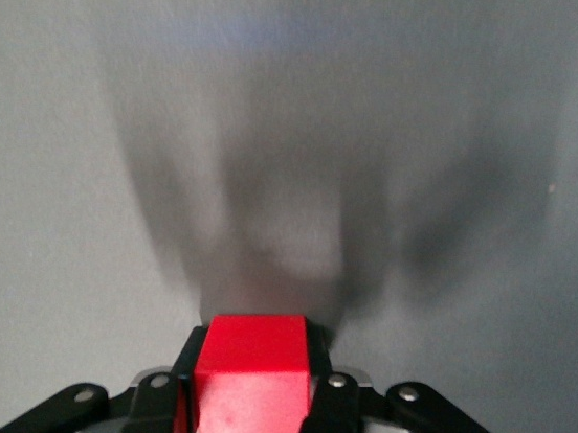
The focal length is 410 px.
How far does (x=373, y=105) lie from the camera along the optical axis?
12.2 centimetres

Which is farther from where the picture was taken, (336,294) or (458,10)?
(336,294)

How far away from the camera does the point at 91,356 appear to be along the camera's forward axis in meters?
0.160

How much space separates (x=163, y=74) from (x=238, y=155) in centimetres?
3.3

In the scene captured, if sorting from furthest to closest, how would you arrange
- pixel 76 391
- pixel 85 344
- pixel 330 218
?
1. pixel 85 344
2. pixel 330 218
3. pixel 76 391

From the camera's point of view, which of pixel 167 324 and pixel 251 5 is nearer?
pixel 251 5

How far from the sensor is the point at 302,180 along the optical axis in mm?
131

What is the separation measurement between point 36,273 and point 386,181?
131mm

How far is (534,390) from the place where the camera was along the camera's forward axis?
15.5 cm

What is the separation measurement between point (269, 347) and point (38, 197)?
95 millimetres

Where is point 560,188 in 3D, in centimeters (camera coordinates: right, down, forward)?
(8.5, -0.9, 12.8)

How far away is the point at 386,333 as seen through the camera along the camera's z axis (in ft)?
0.490

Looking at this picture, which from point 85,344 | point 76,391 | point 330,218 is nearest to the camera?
point 76,391

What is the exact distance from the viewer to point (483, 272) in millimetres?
139

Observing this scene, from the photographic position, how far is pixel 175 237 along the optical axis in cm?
14.0

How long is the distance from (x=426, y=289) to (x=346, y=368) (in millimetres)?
39

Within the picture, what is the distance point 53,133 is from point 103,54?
1.23 inches

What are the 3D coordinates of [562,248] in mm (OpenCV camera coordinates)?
(90, 10, 135)

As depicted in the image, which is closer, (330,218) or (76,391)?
(76,391)

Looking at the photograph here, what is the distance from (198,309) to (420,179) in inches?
3.56

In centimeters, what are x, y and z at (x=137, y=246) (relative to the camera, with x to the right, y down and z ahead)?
(-5.4, 1.1, 14.2)

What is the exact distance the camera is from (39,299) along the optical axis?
0.152 m

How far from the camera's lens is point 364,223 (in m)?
0.135
